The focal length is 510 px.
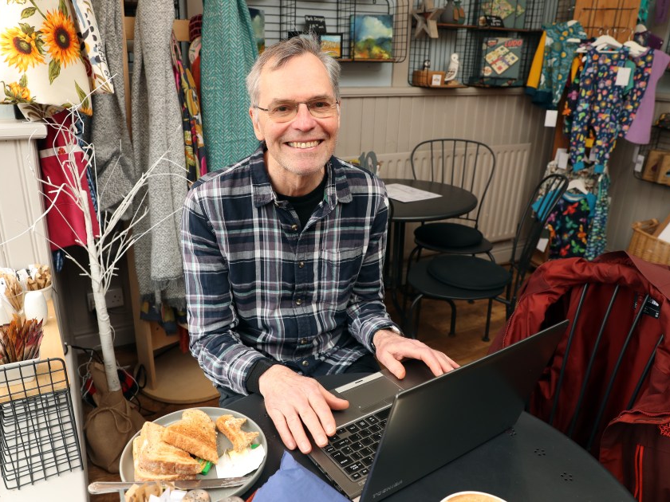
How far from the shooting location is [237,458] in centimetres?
80

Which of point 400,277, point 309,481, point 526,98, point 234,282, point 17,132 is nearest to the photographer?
point 309,481

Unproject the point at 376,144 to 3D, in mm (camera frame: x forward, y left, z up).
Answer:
(3214, -263, 671)

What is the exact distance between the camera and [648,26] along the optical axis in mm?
3654

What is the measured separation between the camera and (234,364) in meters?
1.11

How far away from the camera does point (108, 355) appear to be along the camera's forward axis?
1788 millimetres

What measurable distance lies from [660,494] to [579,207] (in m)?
2.73

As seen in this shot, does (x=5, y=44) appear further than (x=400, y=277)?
No

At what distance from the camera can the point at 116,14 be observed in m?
1.75

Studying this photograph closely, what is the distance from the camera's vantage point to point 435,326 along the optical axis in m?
3.04

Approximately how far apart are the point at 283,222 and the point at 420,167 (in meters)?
2.33

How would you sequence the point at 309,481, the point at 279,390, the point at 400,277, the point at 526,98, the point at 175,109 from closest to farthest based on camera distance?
the point at 309,481, the point at 279,390, the point at 175,109, the point at 400,277, the point at 526,98

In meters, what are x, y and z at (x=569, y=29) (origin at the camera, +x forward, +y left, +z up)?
(3.31, -1.51, 1.43)

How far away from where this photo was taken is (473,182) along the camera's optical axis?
142 inches

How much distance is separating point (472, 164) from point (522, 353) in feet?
9.78

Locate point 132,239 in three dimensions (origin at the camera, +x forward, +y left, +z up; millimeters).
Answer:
(1999, 803, 46)

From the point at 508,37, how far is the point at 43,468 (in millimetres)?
3503

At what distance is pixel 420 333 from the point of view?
2.96 meters

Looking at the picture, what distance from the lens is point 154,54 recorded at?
5.92 feet

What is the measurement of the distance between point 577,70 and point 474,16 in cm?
75

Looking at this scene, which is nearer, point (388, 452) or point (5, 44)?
point (388, 452)

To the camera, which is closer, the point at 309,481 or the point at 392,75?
the point at 309,481

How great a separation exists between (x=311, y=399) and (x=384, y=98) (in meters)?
2.55
